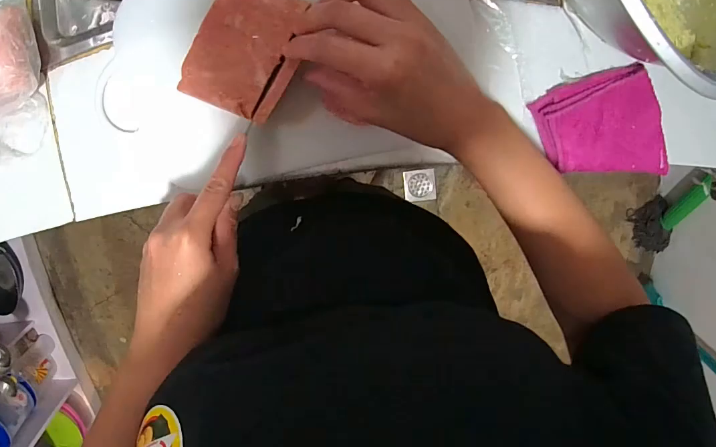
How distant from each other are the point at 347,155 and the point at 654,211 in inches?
60.72

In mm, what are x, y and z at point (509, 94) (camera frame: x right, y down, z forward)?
(132, -113, 326)

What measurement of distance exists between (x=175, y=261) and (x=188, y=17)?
18.9 cm

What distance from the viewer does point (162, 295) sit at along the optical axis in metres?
0.243

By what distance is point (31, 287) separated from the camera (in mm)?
1100

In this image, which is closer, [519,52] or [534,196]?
[534,196]

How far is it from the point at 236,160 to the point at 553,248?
22.7 centimetres

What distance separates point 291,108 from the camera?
30.1cm

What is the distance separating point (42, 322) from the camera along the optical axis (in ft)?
3.769

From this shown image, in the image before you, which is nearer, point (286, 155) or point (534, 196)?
point (534, 196)

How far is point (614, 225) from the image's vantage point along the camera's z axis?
138.6 cm

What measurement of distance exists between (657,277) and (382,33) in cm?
175.4

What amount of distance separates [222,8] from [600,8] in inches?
11.50

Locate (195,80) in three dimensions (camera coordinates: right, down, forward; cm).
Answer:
(-10.4, -9.8, 24.7)

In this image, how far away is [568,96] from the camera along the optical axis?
322 mm

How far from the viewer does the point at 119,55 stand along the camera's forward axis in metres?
0.275

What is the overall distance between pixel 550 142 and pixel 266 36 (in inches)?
9.81

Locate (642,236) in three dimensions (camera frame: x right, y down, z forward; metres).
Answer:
(1.143, 0.001, 1.356)

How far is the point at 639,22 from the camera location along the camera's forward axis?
207 mm

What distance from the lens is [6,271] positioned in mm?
1022
